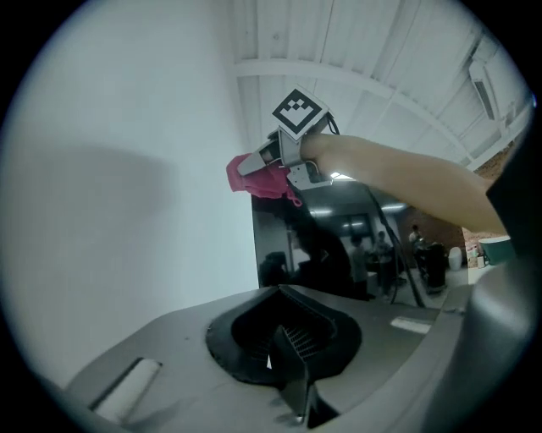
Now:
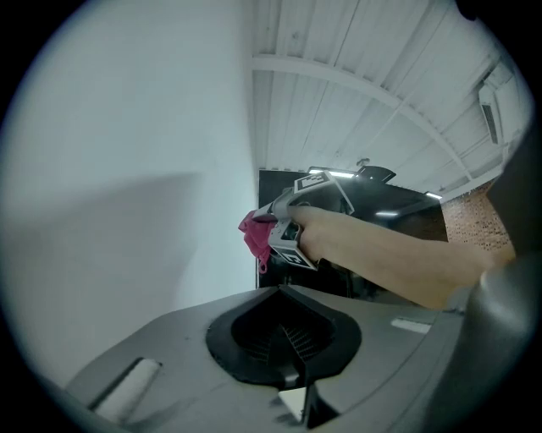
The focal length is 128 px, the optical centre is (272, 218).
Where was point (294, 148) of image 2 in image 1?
hidden
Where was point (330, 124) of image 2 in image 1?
hidden
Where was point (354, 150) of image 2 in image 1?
hidden
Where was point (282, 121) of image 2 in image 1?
[275, 126]
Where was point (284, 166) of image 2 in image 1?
hidden
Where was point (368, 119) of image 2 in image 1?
[363, 113]
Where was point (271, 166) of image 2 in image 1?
hidden
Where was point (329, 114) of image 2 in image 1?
hidden
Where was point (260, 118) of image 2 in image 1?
[252, 126]
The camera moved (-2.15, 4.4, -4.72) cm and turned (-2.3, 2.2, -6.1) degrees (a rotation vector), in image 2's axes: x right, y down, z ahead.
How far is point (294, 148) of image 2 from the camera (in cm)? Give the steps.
Same point in image 1: hidden, so can't triangulate
Depth ≈ 173.0 cm
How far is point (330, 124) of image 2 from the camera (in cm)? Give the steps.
Same point in image 1: hidden, so can't triangulate
Depth ≈ 127.9 cm
